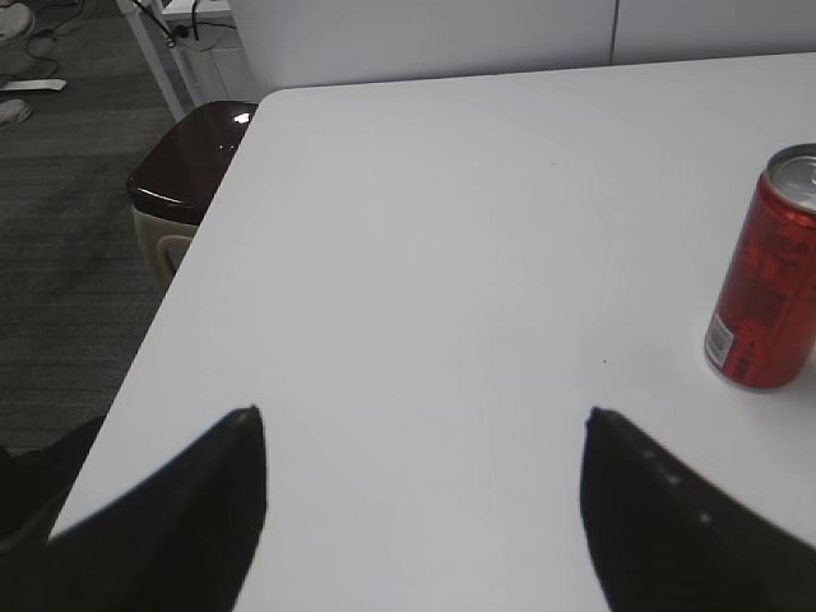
Operator: Determine the left-right offset of the red can at (765, 287) from the fingertips. (Unit: inches) Count right as positive.
Robot: +7.0
Operator: How far must I push the gripper forward so the fingertips line up with the red can at (765, 287) (inches)?
Robot: 8.0
